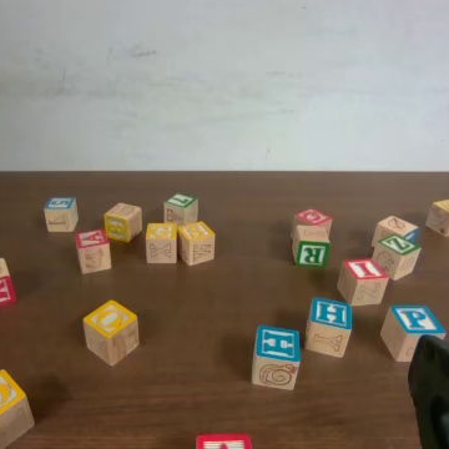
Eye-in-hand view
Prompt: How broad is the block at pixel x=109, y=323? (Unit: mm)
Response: 42

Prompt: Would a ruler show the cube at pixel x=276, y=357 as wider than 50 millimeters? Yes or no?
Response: No

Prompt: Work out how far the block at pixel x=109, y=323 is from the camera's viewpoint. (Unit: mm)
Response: 301

